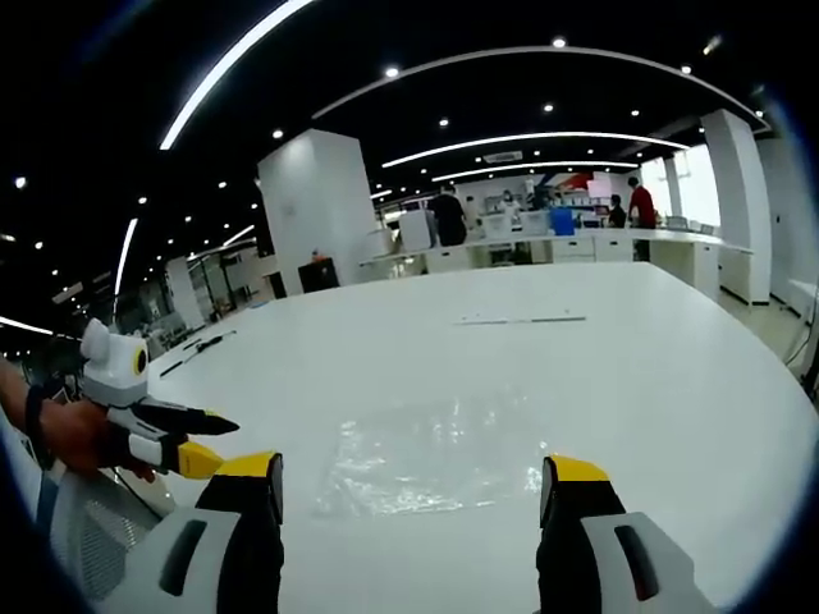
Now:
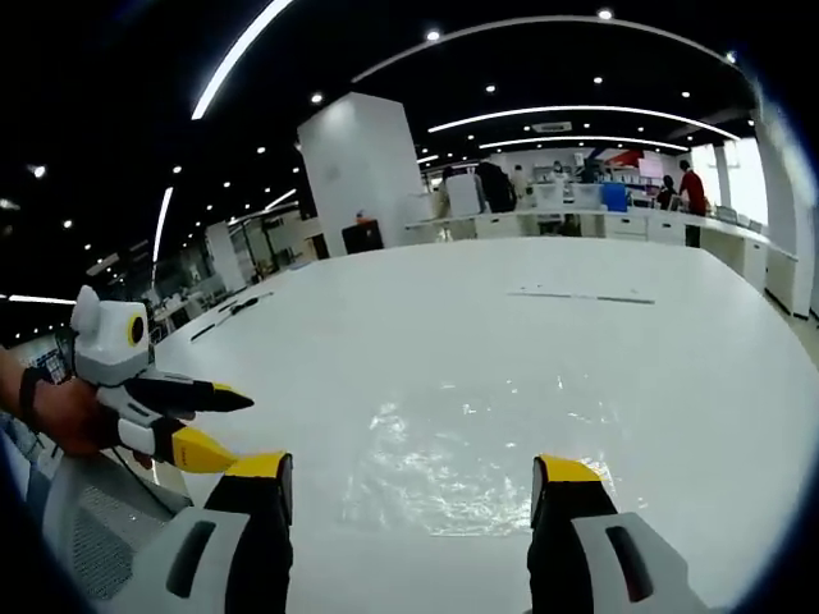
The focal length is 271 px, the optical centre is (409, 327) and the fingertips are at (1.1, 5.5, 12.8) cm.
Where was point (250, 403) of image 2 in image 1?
[236, 427]
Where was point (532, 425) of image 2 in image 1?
[478, 434]
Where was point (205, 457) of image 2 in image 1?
[205, 464]
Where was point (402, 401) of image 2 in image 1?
[362, 418]
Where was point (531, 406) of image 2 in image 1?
[478, 421]
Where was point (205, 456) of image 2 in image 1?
[205, 463]
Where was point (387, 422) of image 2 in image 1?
[347, 435]
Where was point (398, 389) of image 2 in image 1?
[358, 409]
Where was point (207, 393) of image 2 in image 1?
[200, 418]
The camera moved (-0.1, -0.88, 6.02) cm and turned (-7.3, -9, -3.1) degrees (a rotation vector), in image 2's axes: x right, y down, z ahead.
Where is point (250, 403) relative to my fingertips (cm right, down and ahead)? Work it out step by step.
Match in image 1: (236, 427)
Lens distortion: too large to triangulate
Estimated depth ≈ 26.8 cm
Right of the camera ≈ -18.6 cm
Down from the camera ≈ 8.8 cm
Offset = (right, down, depth) − fingertips = (-18.6, 8.8, 26.8) − (1.1, 5.5, 12.8) = (-19.7, 3.3, 14.0) cm
Between the fingers? no
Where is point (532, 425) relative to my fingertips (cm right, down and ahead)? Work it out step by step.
Match in image 1: (478, 434)
Lens distortion: too large to triangulate
Estimated depth ≈ 22.2 cm
Right of the camera ≈ 11.4 cm
Down from the camera ≈ 9.1 cm
Offset = (right, down, depth) − fingertips = (11.4, 9.1, 22.2) − (1.1, 5.5, 12.8) = (10.3, 3.6, 9.4) cm
Between the fingers? no
